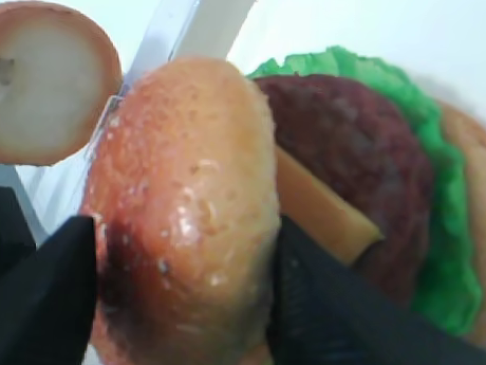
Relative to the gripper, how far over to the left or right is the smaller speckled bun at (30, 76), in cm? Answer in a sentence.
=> To line the gripper up with the smaller speckled bun at (30, 76), it needs to move 8 centimeters to the left.
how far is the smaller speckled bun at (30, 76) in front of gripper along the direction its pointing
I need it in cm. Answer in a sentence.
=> The approach depth from the fingertips to the smaller speckled bun at (30, 76) is about 16 centimeters.
